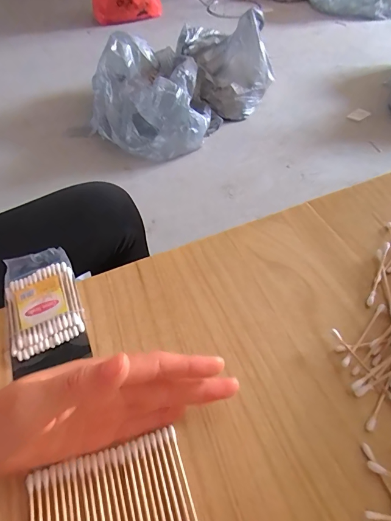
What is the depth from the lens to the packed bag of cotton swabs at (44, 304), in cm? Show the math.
Edges: (30, 253), (49, 349)
True size across the line of sight ≈ 8.9 cm
Apparent size = √((49 - 30)² + (349 - 253)²) = 98 px
Focal length ≈ 340 px
Distance from the camera = focal length × true size / apparent size = 340 × 8.9 / 98 = 30.9 cm
